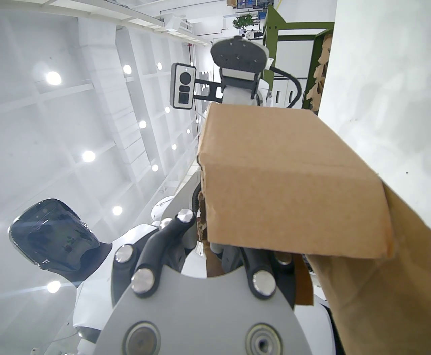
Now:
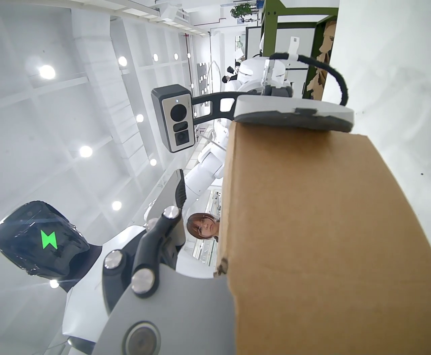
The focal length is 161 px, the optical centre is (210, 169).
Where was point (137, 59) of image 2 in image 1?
[141, 67]
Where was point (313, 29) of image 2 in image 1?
[312, 41]
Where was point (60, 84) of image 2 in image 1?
[66, 90]
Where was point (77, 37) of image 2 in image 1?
[84, 45]
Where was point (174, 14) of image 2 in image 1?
[178, 24]
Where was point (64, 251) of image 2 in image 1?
[75, 247]
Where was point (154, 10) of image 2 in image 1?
[158, 20]
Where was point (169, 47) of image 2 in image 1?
[172, 56]
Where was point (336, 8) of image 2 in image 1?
[332, 23]
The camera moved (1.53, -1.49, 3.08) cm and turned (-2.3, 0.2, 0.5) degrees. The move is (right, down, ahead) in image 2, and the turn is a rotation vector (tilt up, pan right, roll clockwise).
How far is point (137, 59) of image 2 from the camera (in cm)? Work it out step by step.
Same point in image 1: (141, 67)
Lens distortion: too large to triangulate
Depth ~ 400.2 cm
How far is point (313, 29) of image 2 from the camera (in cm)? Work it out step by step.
Same point in image 1: (312, 41)
Lens distortion: too large to triangulate
Depth ~ 71.2 cm
